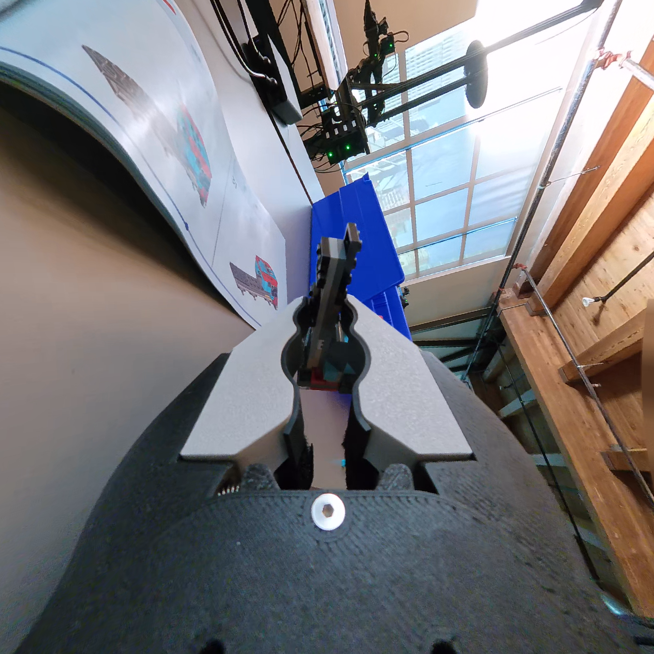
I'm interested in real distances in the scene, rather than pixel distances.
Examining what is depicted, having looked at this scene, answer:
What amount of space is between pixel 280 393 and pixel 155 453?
3.2 cm

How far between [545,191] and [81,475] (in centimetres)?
450.2

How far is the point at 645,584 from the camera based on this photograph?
3114 millimetres

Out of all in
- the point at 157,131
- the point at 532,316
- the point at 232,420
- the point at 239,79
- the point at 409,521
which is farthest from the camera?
the point at 532,316

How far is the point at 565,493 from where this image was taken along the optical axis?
483.1 centimetres

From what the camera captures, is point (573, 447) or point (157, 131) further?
point (573, 447)

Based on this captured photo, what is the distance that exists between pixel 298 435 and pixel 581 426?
5526mm

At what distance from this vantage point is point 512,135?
2740 millimetres

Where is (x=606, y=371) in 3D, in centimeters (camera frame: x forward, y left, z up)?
(376.4, -383.8, -61.4)

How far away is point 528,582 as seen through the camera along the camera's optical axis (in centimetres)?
4.2

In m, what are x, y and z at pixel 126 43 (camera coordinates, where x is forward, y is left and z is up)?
(0.100, 0.073, 0.103)

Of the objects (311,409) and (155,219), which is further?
(311,409)

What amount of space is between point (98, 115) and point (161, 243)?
0.05 m

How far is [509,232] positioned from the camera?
13.016 feet

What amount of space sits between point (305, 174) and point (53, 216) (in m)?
0.47

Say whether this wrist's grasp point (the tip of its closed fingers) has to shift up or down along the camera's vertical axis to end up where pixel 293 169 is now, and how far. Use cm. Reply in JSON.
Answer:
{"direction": "up", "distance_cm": 21.5}

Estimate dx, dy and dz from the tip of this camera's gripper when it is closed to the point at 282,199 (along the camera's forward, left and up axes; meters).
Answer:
(0.162, 0.051, 0.130)

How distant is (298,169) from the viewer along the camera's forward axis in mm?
437

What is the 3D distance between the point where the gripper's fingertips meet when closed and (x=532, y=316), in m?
6.01

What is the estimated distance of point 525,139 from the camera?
279.0 centimetres

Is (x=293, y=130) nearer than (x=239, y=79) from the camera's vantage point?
No

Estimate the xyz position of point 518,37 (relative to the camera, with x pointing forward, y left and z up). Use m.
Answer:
(1.186, -0.829, 1.250)

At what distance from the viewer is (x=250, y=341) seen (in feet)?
0.33

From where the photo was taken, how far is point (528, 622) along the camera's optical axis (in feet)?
0.13

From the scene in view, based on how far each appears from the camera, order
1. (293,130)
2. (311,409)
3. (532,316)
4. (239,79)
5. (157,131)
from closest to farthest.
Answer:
(157,131) → (311,409) → (239,79) → (293,130) → (532,316)

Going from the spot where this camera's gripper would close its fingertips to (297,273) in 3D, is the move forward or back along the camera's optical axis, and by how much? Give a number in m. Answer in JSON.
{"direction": "forward", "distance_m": 0.141}

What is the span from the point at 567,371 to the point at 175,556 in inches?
219.07
